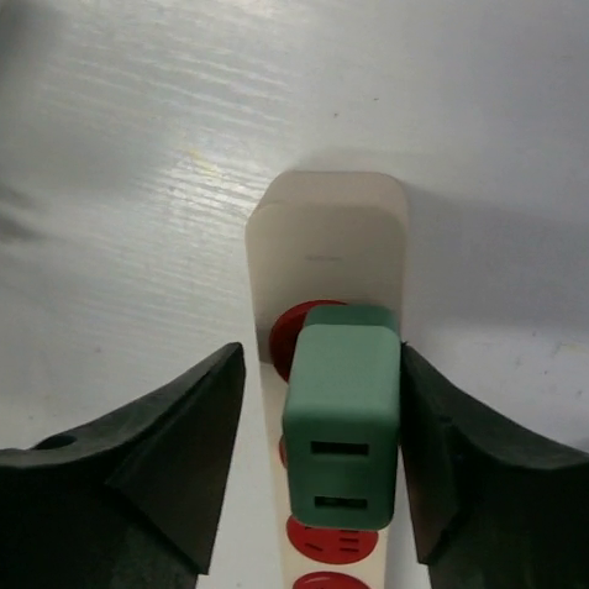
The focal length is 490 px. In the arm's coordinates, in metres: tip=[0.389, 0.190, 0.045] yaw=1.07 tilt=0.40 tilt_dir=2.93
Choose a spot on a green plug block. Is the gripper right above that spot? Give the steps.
Green plug block: at (342, 401)
Spot straight below the gripper: (317, 354)
Gap right in the image ≈ 0.012 m
Gap up in the image ≈ 0.016 m, ignoring height (the point only appears below the landing spot because of the viewpoint)
Image right, in the arm's axes = (cos(yaw), sin(yaw)) = (cos(1.07), sin(1.07)) = (0.480, 0.877)
Image up, in the arm's axes = (-sin(yaw), cos(yaw)) = (-0.877, 0.480)
Move = gap right × image right + gap up × image up = 0.012 × (0.480, 0.877) + 0.016 × (-0.877, 0.480) = (-0.008, 0.018) m
Goal = tip + move = (0.389, 0.190) + (-0.008, 0.018) = (0.381, 0.208) m
Distance to move = √((-0.008)² + 0.018²) = 0.01970 m
Lined up (within 0.02 m)? 0.01970 < 0.02, so yes
